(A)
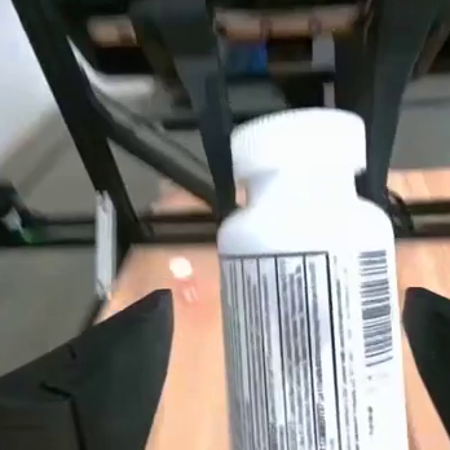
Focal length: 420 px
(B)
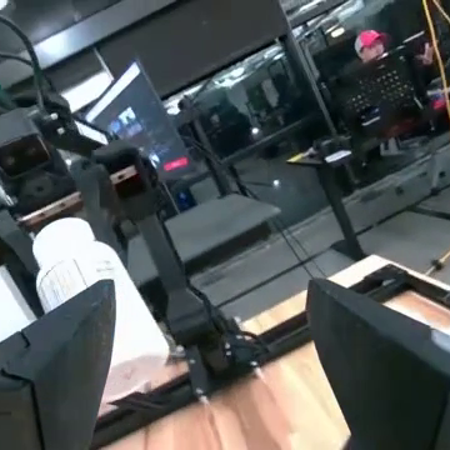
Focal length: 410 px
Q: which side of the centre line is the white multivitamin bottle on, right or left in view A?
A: Right.
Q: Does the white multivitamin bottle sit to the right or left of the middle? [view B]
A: Left.
